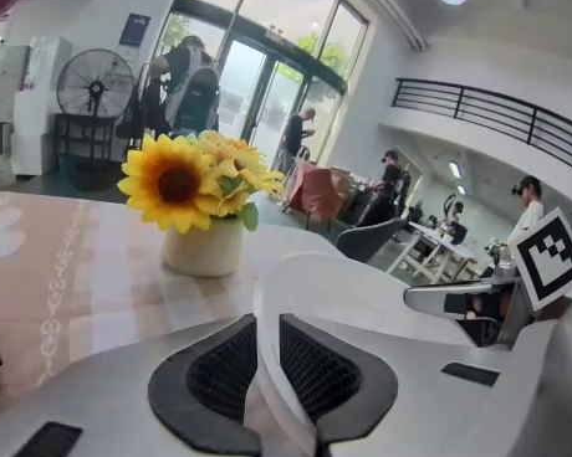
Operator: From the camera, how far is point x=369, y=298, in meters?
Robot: 0.172
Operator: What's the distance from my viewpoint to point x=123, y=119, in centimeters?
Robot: 168.6
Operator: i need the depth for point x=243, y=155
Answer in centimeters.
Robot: 18.9
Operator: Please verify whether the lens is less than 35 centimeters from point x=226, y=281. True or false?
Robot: True
